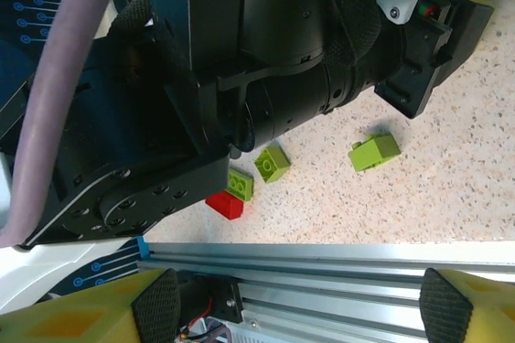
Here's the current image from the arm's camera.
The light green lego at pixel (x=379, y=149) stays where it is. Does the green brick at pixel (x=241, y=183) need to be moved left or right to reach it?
Right
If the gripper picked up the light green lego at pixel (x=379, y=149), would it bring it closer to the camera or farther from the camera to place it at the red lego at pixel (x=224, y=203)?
Farther
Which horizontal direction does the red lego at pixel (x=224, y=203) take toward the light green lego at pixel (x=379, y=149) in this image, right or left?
Right
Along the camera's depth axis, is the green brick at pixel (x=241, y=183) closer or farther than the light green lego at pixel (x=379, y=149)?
Farther
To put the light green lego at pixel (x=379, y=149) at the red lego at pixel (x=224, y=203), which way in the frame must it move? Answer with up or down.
Down
